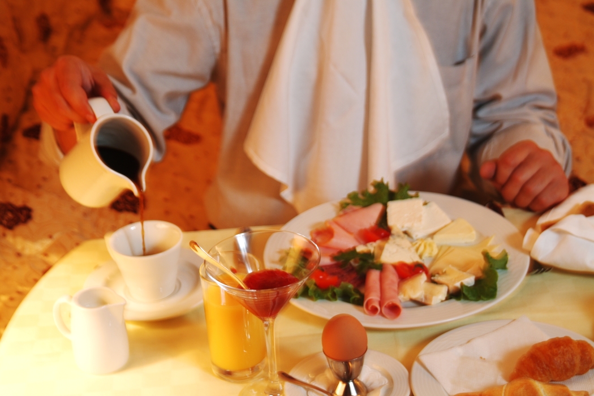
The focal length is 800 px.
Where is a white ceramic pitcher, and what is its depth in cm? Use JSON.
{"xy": [90, 161], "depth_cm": 87.0}
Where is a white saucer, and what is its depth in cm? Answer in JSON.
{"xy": [160, 307], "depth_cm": 90.7}
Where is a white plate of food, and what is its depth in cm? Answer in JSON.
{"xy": [439, 309], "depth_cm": 88.2}
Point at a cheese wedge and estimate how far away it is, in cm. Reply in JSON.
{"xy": [463, 257], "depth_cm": 96.2}
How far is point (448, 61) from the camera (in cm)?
124.6
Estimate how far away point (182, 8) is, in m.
1.150
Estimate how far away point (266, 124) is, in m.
1.155
